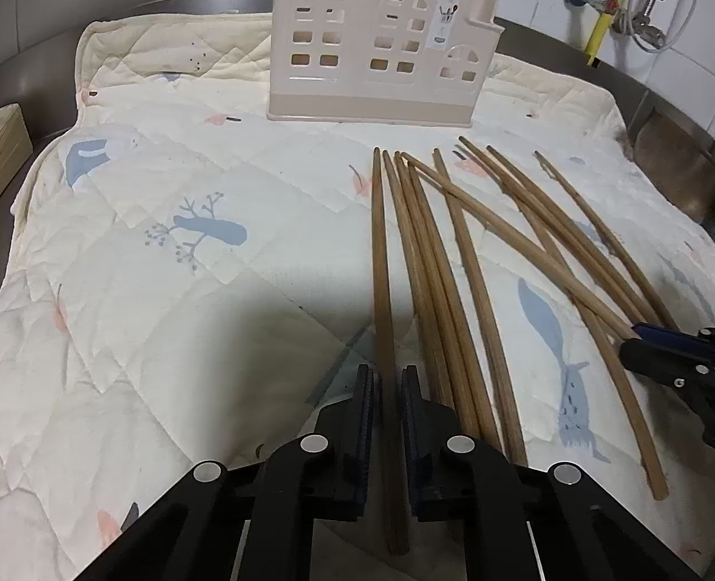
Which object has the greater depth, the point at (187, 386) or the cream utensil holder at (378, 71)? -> Of the point at (187, 386) and the cream utensil holder at (378, 71), the camera is farther from the cream utensil holder at (378, 71).
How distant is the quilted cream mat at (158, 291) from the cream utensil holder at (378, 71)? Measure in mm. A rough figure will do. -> A straight line from the cream utensil holder at (378, 71) to the quilted cream mat at (158, 291) would be 224 millimetres long.
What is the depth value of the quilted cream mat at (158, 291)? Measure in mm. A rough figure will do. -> The quilted cream mat at (158, 291) sits 142 millimetres from the camera.
